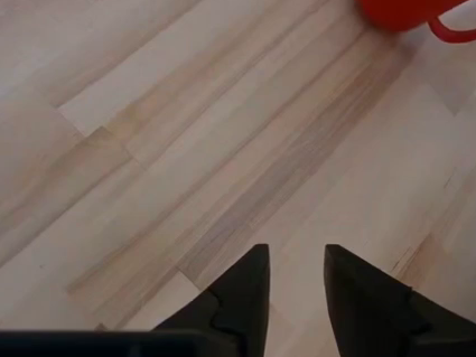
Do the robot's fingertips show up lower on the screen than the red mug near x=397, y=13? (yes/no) yes
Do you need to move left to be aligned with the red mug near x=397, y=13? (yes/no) no
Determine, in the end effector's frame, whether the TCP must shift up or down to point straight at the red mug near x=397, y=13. up
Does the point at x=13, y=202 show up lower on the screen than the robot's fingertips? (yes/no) no
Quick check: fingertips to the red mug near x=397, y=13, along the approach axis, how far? ~22.9 cm
